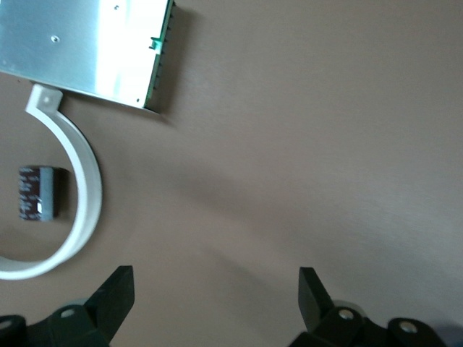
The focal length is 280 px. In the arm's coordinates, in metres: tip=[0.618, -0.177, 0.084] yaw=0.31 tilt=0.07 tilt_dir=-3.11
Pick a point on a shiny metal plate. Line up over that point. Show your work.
Shiny metal plate: at (97, 48)
Where the gripper would land: (229, 238)
Error right in the image ≈ -0.092 m
Error up in the image ≈ 0.156 m
Image right, in the arm's axes = (cos(yaw), sin(yaw)) = (cos(0.31), sin(0.31)) = (0.952, 0.305)
Image up, in the arm's axes = (-sin(yaw), cos(yaw)) = (-0.305, 0.952)
Move = error right × image right + error up × image up = -0.092 × (0.952, 0.305) + 0.156 × (-0.305, 0.952) = (-0.135, 0.120) m
Target = tip + move = (0.618, -0.177) + (-0.135, 0.120) = (0.483, -0.057) m
Distance to move = √((-0.135)² + 0.120²) = 0.181 m
Lined up to begin with (within 0.02 m)? 0.181 ≥ 0.02, so no
